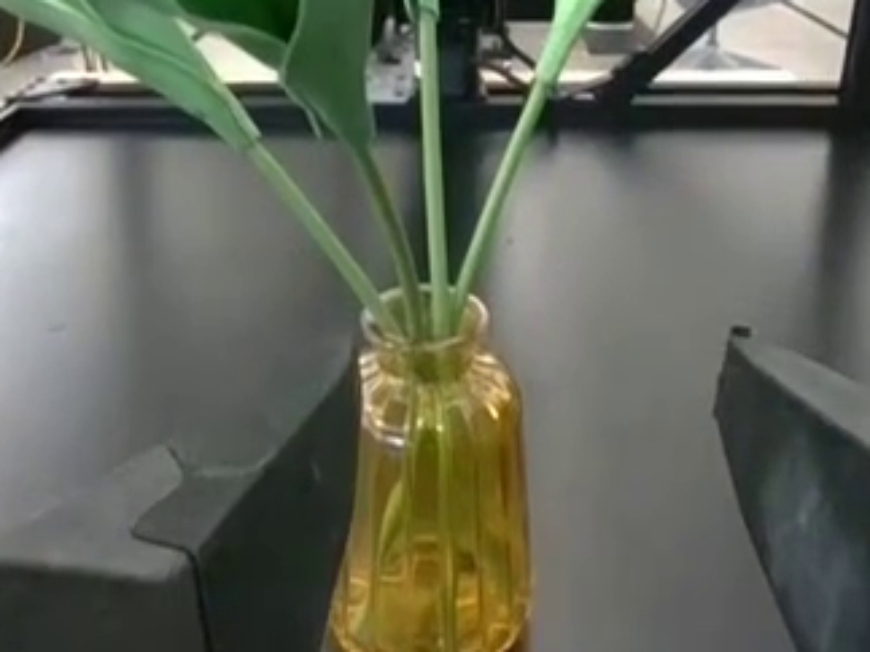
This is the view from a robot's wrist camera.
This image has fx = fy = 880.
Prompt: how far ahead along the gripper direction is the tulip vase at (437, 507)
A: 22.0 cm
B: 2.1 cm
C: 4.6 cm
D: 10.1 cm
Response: D: 10.1 cm

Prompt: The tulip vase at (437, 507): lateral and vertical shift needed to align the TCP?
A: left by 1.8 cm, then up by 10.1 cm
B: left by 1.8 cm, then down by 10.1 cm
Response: B: left by 1.8 cm, then down by 10.1 cm

